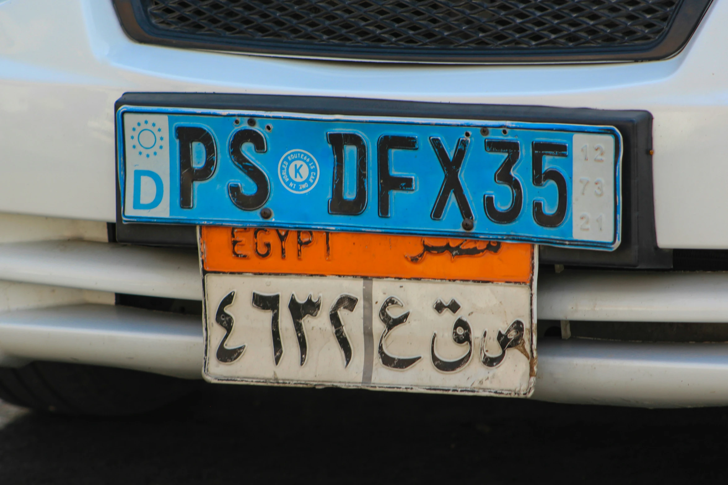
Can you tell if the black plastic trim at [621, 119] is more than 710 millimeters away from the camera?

Yes

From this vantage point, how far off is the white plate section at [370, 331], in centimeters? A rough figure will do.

133

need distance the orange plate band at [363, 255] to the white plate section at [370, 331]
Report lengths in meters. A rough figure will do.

0.08

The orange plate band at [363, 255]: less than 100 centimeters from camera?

No

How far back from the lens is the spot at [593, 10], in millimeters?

1315

